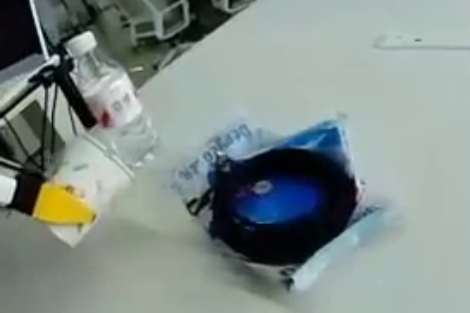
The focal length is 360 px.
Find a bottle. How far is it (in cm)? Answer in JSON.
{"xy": [107, 88], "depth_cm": 38.8}
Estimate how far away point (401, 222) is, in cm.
23.5
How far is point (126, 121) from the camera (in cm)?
41.2
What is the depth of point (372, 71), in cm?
41.8
